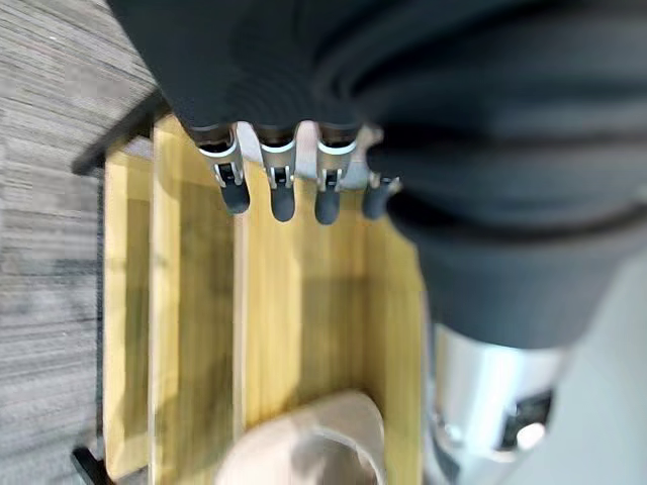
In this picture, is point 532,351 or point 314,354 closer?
point 532,351

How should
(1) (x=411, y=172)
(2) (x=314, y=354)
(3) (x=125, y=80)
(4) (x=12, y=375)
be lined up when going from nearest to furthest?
(1) (x=411, y=172), (2) (x=314, y=354), (4) (x=12, y=375), (3) (x=125, y=80)

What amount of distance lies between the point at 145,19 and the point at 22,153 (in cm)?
63.0

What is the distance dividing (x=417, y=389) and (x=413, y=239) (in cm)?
36.8

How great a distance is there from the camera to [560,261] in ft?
0.183

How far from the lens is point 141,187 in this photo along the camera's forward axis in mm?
524

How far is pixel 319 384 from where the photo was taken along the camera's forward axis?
36.5 centimetres

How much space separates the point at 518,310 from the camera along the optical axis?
6.3 centimetres

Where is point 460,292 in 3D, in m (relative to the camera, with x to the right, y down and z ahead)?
(0.027, 0.006, 0.066)

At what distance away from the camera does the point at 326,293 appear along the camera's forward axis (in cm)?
37.2

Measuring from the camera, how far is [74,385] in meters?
0.537

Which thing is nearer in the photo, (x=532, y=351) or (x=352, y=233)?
(x=532, y=351)

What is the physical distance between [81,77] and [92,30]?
0.296 feet

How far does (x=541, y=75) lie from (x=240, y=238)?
0.263 m

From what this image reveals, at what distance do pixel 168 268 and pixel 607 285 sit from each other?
420 mm

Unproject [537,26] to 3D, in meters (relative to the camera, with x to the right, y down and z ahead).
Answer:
(0.026, -0.030, 0.040)

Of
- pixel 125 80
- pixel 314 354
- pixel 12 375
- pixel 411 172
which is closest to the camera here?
pixel 411 172

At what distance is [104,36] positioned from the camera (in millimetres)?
560

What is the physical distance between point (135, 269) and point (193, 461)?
30.5 centimetres

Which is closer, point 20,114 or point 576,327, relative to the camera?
point 576,327

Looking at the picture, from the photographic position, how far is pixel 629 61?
4.0cm

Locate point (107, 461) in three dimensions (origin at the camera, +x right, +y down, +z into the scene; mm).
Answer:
(-354, 314, 497)

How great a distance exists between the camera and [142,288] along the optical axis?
20.78 inches
